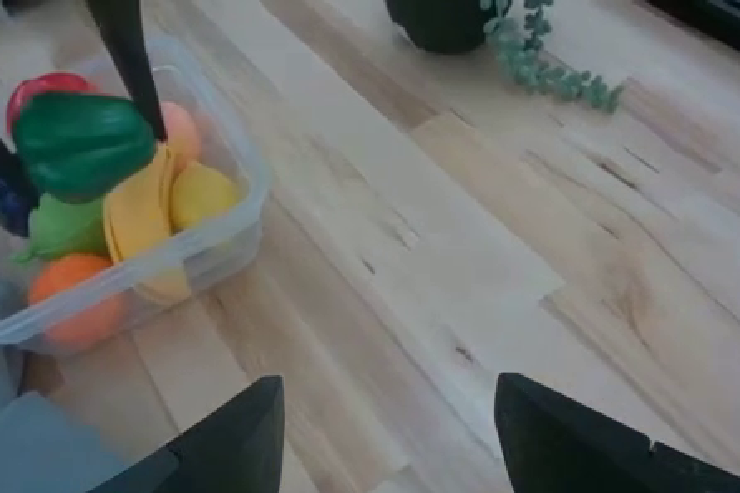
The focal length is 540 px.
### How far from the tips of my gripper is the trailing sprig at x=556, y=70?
0.346 m.

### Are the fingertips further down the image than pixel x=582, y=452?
No.

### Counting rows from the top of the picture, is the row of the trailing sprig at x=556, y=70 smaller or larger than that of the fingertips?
Smaller.

